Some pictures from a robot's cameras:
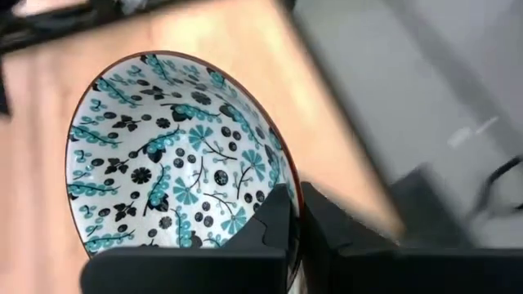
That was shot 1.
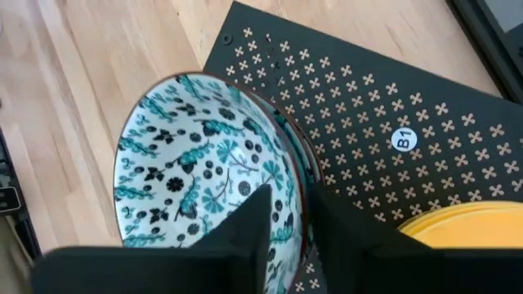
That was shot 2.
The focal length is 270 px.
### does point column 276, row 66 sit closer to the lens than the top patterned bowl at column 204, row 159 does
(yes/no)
no

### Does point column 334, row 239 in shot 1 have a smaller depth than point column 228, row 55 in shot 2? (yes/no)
yes

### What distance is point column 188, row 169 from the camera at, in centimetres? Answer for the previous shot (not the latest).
approximately 16 cm

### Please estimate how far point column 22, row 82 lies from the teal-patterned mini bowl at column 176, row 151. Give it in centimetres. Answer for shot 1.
approximately 60 cm

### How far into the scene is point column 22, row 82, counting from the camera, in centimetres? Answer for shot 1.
approximately 54 cm

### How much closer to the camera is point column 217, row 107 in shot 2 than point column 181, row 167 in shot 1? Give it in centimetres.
3 cm

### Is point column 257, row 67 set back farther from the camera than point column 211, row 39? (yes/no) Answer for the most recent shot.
no

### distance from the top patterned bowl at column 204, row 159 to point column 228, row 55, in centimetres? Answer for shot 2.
approximately 9 cm

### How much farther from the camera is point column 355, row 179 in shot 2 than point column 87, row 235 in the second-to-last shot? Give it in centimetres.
3 cm

